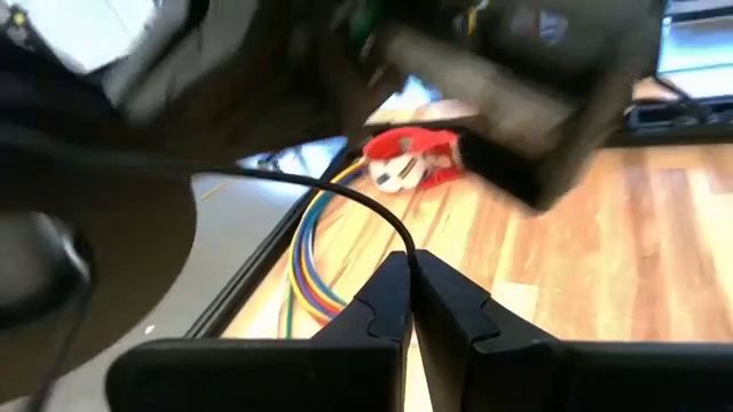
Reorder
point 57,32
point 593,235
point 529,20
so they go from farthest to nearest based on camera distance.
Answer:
point 57,32, point 593,235, point 529,20

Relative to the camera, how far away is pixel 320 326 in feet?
1.24

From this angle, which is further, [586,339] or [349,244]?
[349,244]

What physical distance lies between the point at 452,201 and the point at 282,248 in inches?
9.13

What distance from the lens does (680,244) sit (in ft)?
1.04

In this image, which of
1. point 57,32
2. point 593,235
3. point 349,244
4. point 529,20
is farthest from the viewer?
point 57,32

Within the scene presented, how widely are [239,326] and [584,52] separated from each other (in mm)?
420

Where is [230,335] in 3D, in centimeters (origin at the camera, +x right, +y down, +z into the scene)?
(-15.3, 13.9, 40.6)

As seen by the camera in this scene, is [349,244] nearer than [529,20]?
No

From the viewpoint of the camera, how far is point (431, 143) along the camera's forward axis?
1.573 feet

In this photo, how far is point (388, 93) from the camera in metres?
0.11

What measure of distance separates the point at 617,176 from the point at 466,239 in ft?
0.59

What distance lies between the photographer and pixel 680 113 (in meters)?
0.42

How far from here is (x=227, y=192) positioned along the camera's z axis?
253.2 cm

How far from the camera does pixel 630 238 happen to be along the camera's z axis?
13.32 inches

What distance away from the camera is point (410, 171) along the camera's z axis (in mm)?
491

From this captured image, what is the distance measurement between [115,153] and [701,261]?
40.0 centimetres

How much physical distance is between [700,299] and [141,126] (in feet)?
1.22

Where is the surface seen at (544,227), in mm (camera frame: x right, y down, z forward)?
(181, 18, 383)

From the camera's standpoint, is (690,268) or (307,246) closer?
(690,268)

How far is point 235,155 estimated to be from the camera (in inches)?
4.36

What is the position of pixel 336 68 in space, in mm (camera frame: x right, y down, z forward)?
(-9, -38, 100)

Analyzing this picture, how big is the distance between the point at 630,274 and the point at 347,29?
0.33 m
